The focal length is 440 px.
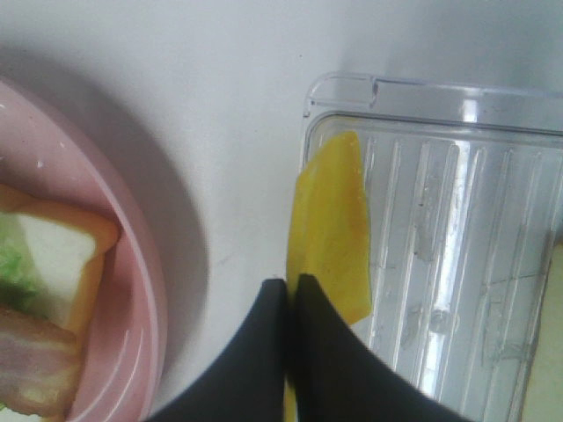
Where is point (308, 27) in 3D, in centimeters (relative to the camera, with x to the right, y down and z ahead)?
(1.1, -6.7, 17.8)

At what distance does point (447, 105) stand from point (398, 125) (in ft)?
0.068

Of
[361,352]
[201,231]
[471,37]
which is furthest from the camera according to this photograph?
[201,231]

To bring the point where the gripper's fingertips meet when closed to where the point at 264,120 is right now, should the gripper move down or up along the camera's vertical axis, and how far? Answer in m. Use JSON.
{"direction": "up", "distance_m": 0.062}

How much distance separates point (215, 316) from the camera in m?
0.205

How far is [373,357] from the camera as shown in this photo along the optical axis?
0.080 metres

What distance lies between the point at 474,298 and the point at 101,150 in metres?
0.175

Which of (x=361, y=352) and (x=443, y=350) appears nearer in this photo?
(x=361, y=352)

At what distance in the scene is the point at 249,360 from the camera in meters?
0.078

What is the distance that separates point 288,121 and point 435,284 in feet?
0.315

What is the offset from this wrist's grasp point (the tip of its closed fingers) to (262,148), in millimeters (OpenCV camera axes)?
(-8, -51, 68)

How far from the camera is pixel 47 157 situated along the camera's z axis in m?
0.185

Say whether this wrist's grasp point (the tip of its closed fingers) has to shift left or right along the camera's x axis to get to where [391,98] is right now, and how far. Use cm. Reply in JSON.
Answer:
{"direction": "right", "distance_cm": 4.4}

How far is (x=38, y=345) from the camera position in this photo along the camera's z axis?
16.7cm

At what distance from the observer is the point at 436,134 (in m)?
0.182

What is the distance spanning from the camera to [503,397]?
0.203 m

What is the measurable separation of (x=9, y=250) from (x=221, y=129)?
0.310 ft

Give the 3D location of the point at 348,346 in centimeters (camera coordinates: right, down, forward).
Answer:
(1.2, 2.8, 8.2)

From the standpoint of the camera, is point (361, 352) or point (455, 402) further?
point (455, 402)

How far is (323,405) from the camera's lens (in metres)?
0.064

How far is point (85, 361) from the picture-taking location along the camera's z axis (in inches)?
8.05

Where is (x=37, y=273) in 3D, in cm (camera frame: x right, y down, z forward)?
(-9.7, 3.2, 17.6)

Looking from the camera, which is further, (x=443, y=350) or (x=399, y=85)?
(x=443, y=350)

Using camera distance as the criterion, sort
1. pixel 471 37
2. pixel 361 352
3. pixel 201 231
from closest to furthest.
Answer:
pixel 361 352 → pixel 471 37 → pixel 201 231

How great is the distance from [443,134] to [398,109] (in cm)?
2.1

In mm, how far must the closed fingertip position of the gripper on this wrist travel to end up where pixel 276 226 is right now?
76

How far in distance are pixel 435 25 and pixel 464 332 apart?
0.434 feet
